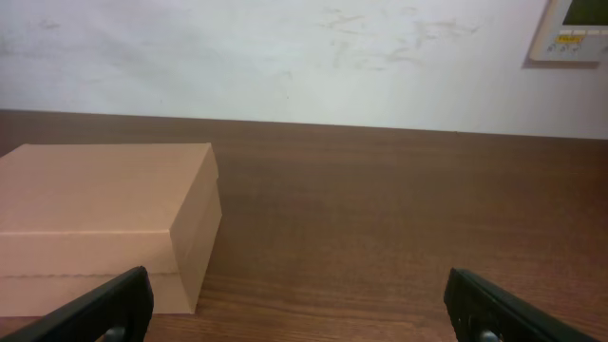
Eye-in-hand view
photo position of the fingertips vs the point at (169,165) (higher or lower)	Lower.
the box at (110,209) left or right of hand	Left.
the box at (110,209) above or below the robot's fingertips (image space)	Above.
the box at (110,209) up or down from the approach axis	Down.
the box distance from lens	23.0 centimetres.
